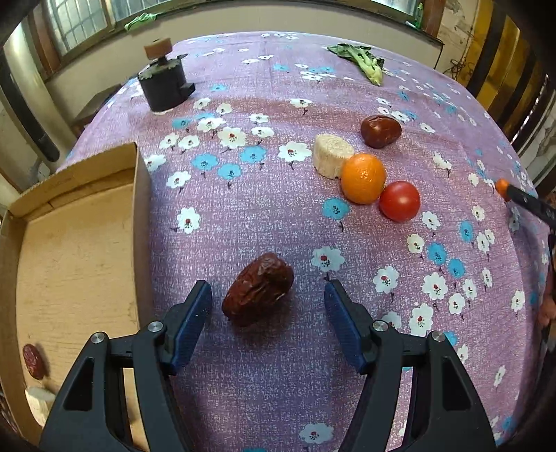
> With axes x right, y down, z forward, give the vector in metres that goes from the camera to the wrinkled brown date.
(-0.004, 0.032, 0.103)
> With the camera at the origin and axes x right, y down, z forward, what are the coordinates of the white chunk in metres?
(0.047, -0.052, 0.143)
